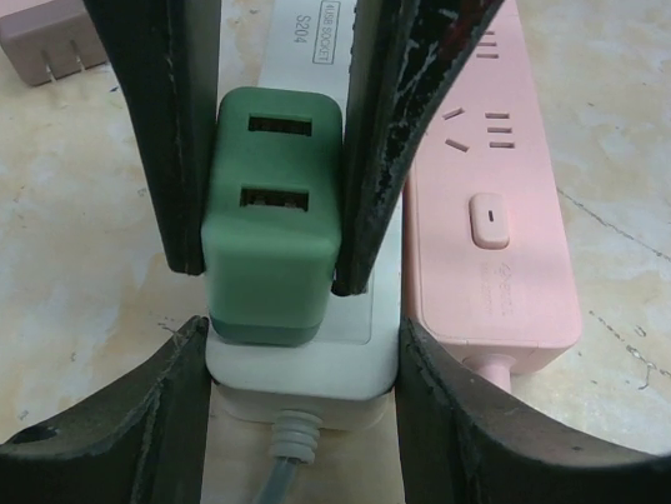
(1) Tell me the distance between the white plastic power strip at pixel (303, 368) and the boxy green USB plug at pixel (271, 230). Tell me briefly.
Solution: Straight line: 4.7cm.
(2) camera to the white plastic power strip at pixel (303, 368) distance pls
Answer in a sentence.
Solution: I'd estimate 12.7cm.
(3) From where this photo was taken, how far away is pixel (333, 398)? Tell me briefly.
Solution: 12.6cm from the camera.
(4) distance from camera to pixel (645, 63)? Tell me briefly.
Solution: Approximately 23.7cm.
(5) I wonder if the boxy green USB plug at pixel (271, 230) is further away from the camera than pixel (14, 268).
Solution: Nope.
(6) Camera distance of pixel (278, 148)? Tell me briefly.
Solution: Maybe 10.1cm.
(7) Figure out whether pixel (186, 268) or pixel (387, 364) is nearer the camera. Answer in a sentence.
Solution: Pixel (186, 268) is the nearer one.
